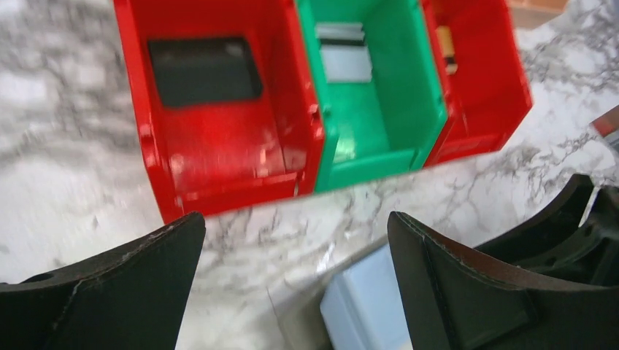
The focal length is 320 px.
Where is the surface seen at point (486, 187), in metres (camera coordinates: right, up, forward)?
(0.219, -0.011, 0.395)

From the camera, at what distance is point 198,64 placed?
27.8cm

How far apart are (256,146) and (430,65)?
6.75 inches

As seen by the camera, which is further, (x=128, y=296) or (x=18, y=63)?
(x=18, y=63)

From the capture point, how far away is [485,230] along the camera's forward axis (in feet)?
1.268

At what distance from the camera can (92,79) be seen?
0.823 feet

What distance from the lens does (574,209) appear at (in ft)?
0.799

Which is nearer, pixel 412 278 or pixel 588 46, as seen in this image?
pixel 412 278

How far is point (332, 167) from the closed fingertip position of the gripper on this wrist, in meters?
0.123

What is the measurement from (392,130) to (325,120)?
12.6 cm

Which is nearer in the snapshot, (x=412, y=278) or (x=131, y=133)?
(x=412, y=278)

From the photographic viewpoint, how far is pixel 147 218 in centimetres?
25.5

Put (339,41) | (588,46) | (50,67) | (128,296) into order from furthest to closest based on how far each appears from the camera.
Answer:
(588,46), (339,41), (50,67), (128,296)

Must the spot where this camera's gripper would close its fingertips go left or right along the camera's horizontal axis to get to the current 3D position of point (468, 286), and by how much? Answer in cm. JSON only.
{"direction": "right", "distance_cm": 4.5}

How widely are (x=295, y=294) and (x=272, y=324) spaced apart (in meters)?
0.033

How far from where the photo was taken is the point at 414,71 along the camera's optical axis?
0.957 feet

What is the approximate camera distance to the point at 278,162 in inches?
11.60

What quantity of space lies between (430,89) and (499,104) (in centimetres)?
12.4

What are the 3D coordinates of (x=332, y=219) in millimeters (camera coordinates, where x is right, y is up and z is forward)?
(20, -40, 314)

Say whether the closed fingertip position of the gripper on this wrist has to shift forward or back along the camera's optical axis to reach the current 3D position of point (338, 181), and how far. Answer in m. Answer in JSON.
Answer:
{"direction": "forward", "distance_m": 0.129}

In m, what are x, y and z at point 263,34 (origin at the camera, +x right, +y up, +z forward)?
(-0.044, 0.130, 0.284)

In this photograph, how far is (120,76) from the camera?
0.259 m

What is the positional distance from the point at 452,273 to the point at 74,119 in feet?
0.929

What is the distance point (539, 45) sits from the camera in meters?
0.469

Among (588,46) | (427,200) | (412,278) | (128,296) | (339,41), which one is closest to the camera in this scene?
(128,296)

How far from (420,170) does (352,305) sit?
166 millimetres

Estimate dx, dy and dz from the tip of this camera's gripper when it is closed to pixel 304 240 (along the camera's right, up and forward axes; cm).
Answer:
(-0.1, -4.0, 15.2)
